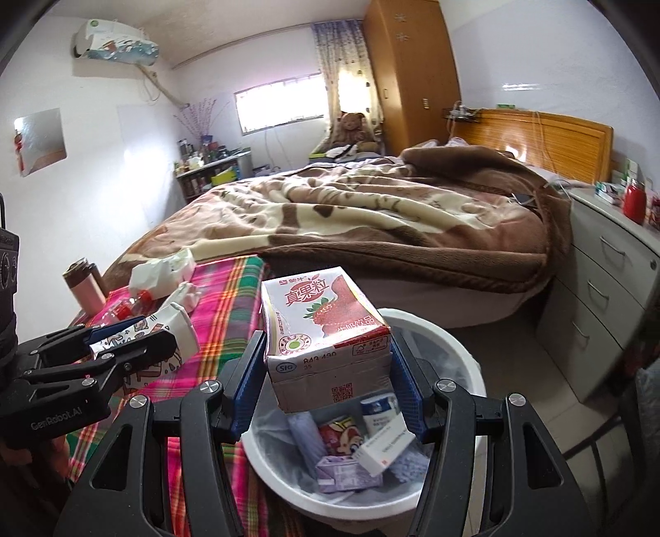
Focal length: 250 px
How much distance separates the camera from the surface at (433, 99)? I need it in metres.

1.50

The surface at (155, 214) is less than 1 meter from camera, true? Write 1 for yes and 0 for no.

0

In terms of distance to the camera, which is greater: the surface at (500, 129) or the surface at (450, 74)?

surface at (450, 74)

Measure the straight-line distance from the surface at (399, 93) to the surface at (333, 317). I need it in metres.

2.05

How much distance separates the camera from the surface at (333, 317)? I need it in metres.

0.11

